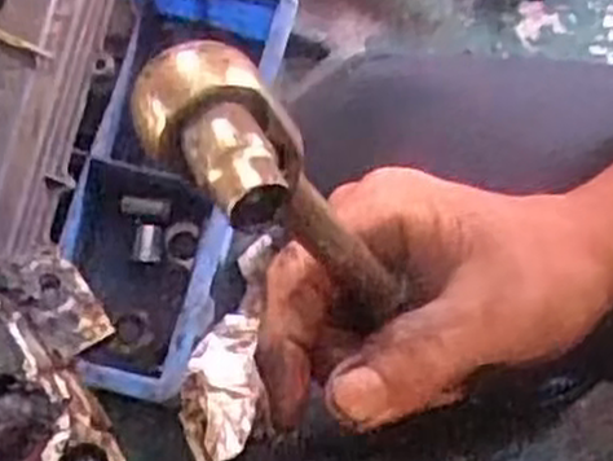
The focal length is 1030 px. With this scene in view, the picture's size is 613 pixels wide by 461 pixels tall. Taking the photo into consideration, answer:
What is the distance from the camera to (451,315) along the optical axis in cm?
28.8

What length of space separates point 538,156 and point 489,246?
0.609 m

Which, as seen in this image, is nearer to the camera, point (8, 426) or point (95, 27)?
point (8, 426)

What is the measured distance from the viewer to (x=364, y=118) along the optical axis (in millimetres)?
873

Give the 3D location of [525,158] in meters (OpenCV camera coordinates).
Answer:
(0.188, -0.062, 0.885)

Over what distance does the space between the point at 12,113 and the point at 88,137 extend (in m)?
0.064

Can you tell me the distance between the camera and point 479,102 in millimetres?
877

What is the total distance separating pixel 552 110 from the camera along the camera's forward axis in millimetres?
870

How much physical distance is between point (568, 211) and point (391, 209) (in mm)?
67

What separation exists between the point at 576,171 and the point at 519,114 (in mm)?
69

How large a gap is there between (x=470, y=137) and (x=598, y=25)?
0.142m

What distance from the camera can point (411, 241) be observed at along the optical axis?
301 millimetres

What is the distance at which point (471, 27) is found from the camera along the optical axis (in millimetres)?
868

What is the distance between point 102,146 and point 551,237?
18.92 inches

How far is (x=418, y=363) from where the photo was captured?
0.933ft

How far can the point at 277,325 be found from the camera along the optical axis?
29.2cm

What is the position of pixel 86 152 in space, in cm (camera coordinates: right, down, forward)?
(-15.5, -5.5, 72.0)

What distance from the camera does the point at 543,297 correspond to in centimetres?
29.4

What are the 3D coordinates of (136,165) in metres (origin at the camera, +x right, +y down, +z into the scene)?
(-0.125, -0.048, 0.755)
